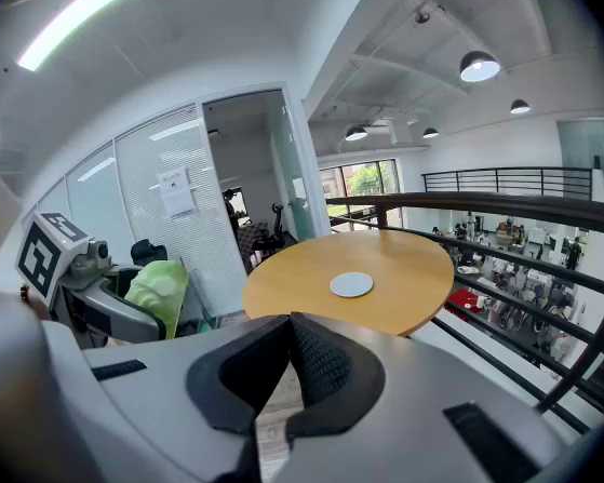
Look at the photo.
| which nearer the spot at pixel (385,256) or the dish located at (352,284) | The dish located at (352,284). |
